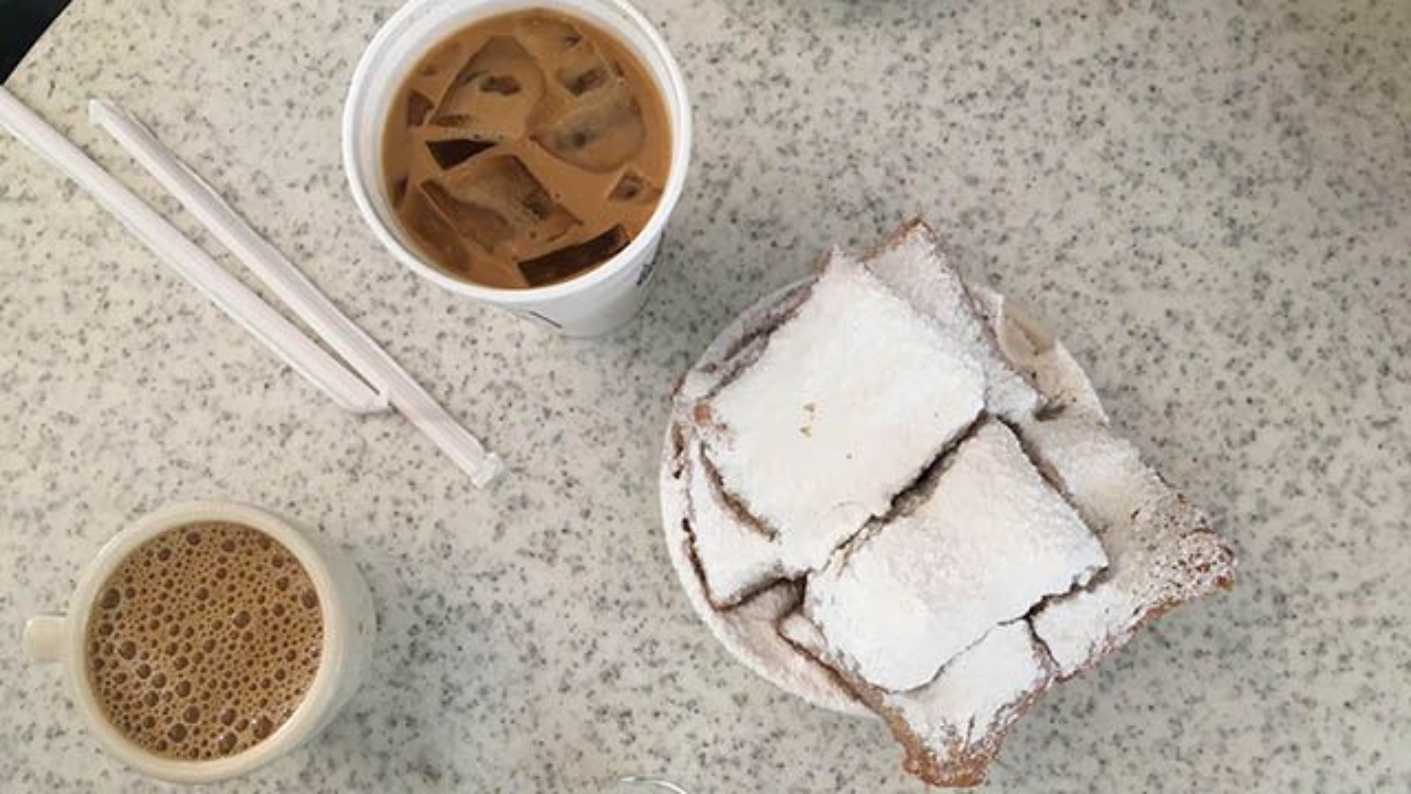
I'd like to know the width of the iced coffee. 8.1 centimeters.
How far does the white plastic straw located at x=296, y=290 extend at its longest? 18.0 centimeters.
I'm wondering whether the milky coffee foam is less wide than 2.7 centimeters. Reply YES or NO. NO.
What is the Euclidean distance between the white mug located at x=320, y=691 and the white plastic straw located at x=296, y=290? 14.0 centimeters.
